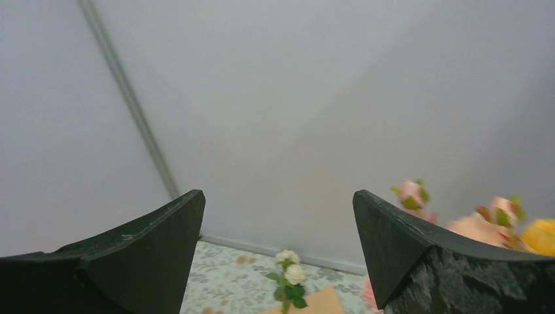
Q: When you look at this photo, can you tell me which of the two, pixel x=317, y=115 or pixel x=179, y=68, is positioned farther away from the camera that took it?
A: pixel x=179, y=68
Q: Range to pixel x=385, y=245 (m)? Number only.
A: 0.105
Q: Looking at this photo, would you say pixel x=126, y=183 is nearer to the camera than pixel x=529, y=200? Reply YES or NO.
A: NO
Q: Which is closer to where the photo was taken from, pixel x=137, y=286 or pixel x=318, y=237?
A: pixel x=137, y=286
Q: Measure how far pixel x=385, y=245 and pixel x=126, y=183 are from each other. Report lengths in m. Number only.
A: 0.954
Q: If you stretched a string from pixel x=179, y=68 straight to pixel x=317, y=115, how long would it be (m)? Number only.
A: 0.406
